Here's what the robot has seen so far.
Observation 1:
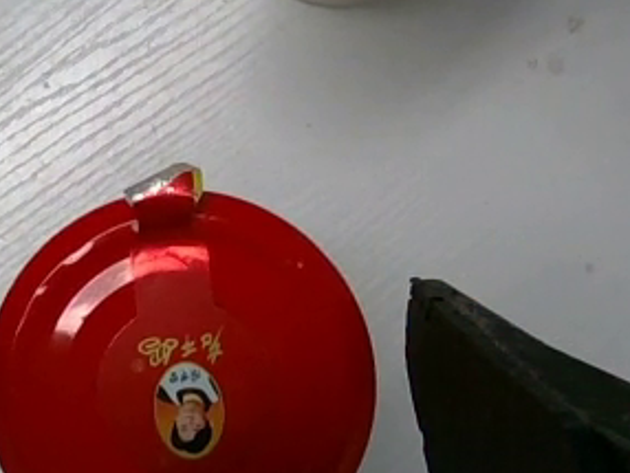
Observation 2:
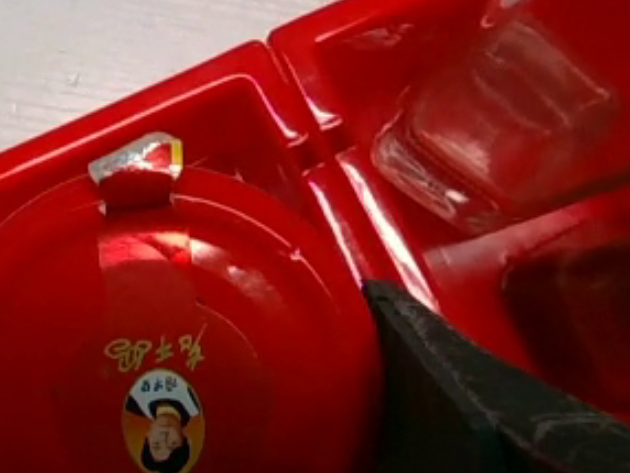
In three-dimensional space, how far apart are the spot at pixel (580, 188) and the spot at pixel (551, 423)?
About 0.161m
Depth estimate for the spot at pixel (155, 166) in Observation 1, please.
About 0.274m
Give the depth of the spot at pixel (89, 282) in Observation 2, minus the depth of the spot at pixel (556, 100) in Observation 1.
-0.184m
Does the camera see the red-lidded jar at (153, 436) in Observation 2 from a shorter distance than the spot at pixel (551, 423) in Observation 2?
Nope
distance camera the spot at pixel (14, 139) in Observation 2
About 0.292m
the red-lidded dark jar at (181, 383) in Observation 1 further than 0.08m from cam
Yep
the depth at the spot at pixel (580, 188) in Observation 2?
About 0.239m
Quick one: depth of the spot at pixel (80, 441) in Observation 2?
About 0.114m
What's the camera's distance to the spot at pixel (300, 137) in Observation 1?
About 0.282m
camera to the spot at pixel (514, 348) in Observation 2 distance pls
About 0.306m
